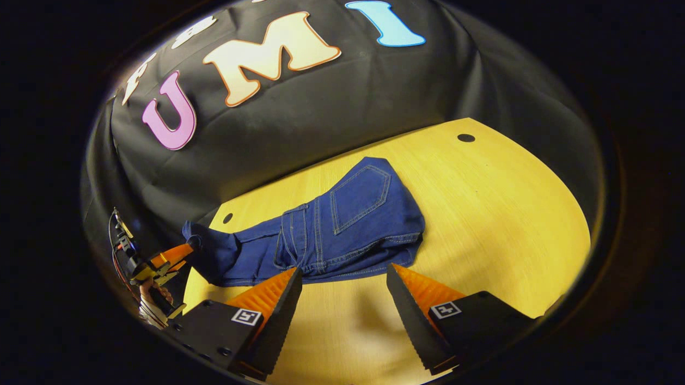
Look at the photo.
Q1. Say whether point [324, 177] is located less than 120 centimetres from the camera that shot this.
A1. Yes.

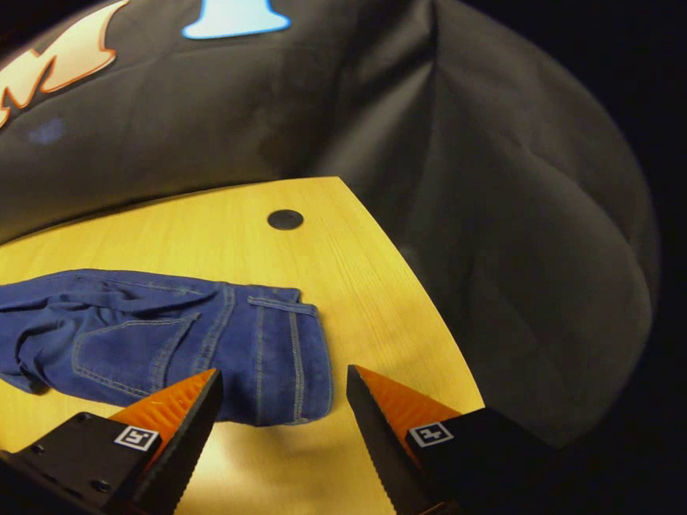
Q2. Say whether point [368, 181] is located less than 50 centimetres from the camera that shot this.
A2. No.

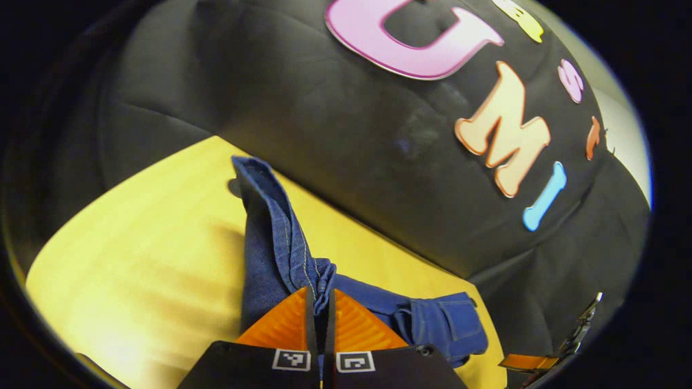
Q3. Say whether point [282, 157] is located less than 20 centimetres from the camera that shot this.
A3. No.

